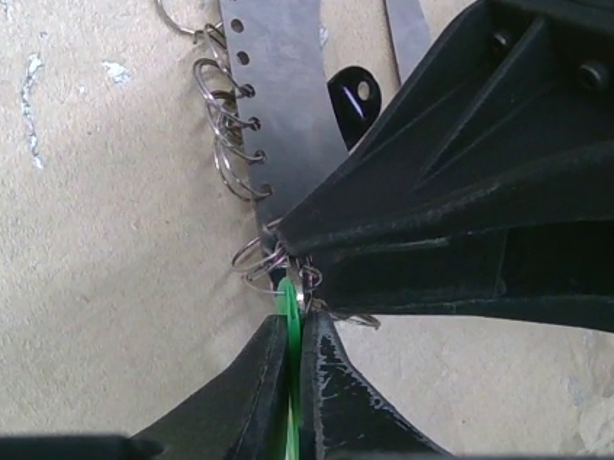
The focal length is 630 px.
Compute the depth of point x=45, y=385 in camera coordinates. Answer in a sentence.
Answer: I'd estimate 16.2cm.
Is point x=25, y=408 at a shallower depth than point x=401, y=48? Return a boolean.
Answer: true
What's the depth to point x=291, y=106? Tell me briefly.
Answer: Close to 19.5cm.
